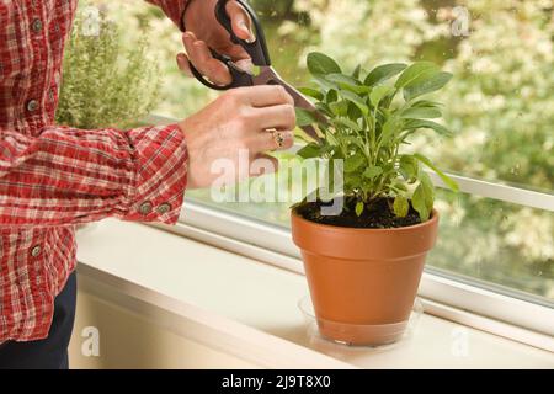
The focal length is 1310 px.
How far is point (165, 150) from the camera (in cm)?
120.3
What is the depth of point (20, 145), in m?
1.16
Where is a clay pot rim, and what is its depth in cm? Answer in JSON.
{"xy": [362, 229], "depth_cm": 133.7}
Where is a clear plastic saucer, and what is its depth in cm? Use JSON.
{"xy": [372, 330], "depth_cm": 140.6}
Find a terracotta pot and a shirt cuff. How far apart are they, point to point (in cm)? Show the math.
Terracotta pot: pixel (363, 277), depth ≈ 136.6 cm
Shirt cuff: pixel (158, 174), depth ≈ 120.2 cm
Difference in the image plane ≈ 22.6 cm
Depth difference = 136.6 - 120.2 = 16.4 cm
Distance = √(difference in the image plane² + depth difference²) = √(22.6² + 16.4²) = 27.9 cm
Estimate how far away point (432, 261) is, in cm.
159.0
